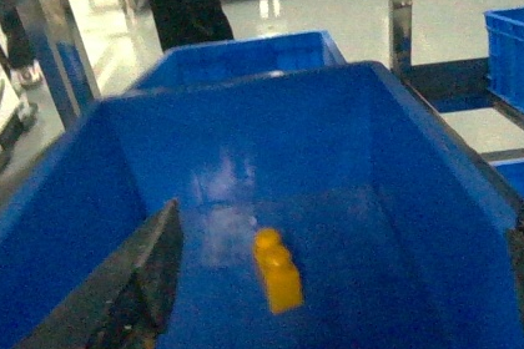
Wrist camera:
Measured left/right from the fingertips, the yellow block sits 1.0 inches to the left.
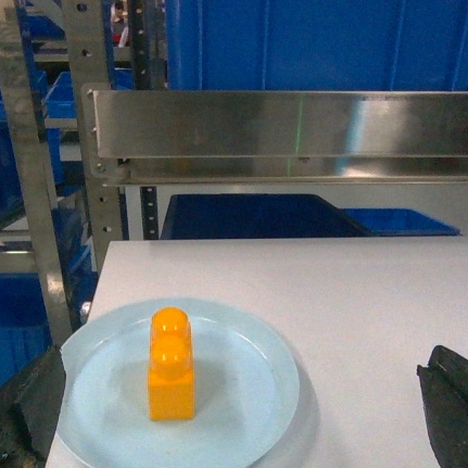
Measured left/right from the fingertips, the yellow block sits 1.1 inches to the left.
